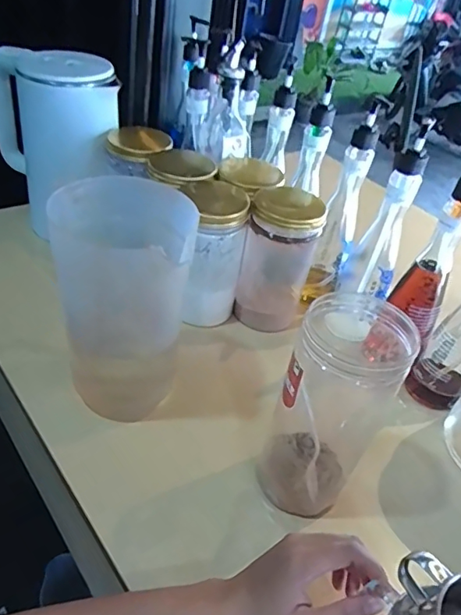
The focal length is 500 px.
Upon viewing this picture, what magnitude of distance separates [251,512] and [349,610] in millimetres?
157

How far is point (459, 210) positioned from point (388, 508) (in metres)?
0.322

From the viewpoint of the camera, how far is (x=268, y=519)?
474 mm

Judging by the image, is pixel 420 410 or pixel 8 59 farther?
pixel 8 59

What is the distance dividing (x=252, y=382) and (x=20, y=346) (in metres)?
0.283

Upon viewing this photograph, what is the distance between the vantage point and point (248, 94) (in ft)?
2.503

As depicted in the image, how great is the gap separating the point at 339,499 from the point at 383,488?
5.5 centimetres

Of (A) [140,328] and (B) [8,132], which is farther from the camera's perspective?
(B) [8,132]

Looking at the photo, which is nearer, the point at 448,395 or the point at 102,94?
the point at 448,395

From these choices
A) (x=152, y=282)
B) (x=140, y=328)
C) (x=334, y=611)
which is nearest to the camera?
(x=334, y=611)

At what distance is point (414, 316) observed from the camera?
2.080 feet

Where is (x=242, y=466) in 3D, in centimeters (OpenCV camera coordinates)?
(1.3, 16.8, 51.1)

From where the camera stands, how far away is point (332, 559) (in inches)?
13.39

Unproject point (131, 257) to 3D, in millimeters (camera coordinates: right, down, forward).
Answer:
(-79, -38, 405)

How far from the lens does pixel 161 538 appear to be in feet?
1.428

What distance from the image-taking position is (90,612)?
13.86 inches

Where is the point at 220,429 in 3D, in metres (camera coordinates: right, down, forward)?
(-0.011, 0.137, 0.545)

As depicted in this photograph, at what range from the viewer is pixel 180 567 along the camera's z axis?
41.7 centimetres

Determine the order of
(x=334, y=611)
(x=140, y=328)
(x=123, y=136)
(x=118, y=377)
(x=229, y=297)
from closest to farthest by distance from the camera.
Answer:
(x=334, y=611) → (x=140, y=328) → (x=118, y=377) → (x=229, y=297) → (x=123, y=136)

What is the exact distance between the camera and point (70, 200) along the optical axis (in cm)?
47.8

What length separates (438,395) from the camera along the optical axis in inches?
24.10

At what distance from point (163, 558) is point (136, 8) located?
29.69 inches

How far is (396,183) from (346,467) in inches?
12.78
